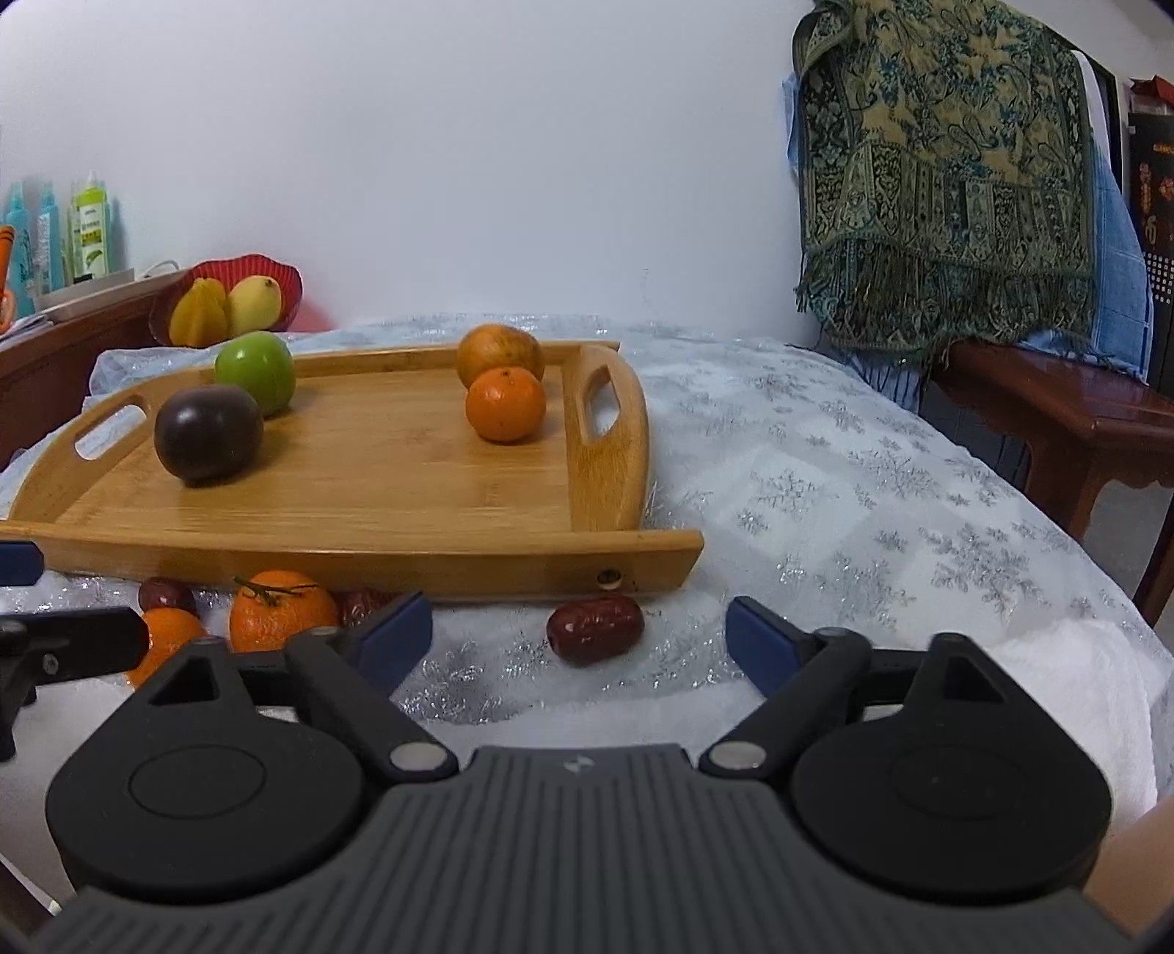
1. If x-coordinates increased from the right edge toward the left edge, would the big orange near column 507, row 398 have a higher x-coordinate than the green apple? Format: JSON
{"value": "no"}
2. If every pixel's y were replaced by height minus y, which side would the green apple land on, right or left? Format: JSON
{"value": "left"}
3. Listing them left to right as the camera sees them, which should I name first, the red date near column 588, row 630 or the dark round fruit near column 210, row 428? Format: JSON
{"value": "the dark round fruit"}
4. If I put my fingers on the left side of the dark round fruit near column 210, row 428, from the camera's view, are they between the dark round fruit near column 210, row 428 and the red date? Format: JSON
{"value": "no"}
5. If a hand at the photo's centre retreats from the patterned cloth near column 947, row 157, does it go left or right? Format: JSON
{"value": "left"}
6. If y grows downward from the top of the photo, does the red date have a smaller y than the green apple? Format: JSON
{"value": "no"}
